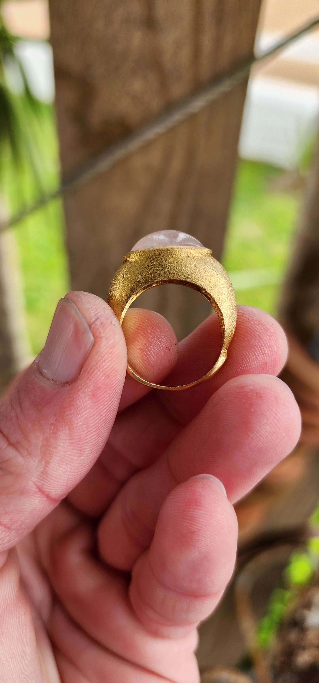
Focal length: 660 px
Taking the point at (x=89, y=341) as the reference, how far behind it is the ring opening located at (x=190, y=349) in depth? 2.5 centimetres.
Is the gap between the camera and the pale pink gemstone smaller than 20 centimetres? (yes/no) Yes.
Determine whether the gold ring is located at a distance greater than 20 centimetres from the camera. (yes/no) No.
What's the camera's distance to the point at (x=237, y=340)? 10.9 centimetres.
Tell me the distance from the viewpoint to the point at (x=145, y=6). 12.2 centimetres.
